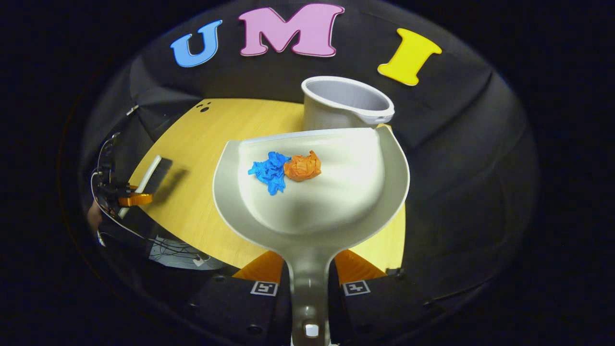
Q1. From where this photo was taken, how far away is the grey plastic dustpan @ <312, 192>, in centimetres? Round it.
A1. Approx. 16 centimetres.

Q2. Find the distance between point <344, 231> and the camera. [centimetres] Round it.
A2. Approx. 13 centimetres.

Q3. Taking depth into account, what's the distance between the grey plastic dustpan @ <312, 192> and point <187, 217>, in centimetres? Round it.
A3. Approx. 38 centimetres.

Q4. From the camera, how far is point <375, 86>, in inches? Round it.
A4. Approx. 16 inches.

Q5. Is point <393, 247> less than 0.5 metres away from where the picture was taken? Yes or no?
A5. Yes.

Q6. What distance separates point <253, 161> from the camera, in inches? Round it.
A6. Approx. 7 inches.

